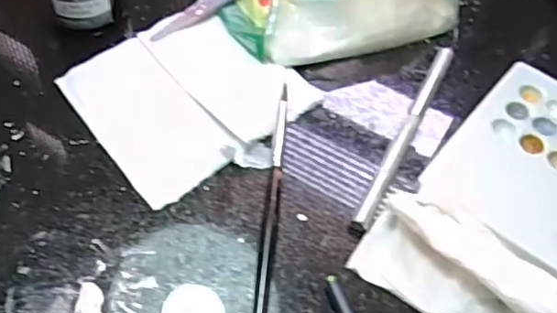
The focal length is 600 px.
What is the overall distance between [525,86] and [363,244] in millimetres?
119

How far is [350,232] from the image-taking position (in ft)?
0.873

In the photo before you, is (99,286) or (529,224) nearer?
(99,286)

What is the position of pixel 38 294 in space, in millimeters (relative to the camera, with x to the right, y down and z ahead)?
(-100, 57, 237)

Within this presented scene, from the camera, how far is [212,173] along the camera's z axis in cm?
27.6

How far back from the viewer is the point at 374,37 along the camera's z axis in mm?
319

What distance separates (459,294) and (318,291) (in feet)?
0.185

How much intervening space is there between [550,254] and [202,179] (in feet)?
0.490

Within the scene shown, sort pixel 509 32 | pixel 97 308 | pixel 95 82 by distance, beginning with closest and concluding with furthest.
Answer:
pixel 97 308 < pixel 95 82 < pixel 509 32

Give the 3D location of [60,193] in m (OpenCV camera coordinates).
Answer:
(-0.100, 0.017, 0.264)

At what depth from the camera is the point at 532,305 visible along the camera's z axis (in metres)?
0.236

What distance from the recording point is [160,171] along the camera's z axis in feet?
0.895

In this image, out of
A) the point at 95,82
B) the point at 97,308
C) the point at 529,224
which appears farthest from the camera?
the point at 95,82

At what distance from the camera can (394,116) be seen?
30.2cm

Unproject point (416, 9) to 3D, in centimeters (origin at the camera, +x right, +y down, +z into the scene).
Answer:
(6.9, -7.5, 31.9)

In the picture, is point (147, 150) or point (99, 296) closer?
point (99, 296)

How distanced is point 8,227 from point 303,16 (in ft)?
0.573

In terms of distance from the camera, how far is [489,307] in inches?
9.81

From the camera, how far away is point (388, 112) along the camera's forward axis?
0.997ft

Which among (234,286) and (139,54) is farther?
(139,54)

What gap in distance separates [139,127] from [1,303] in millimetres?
102

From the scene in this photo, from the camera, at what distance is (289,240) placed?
0.262 m

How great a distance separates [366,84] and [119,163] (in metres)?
0.133
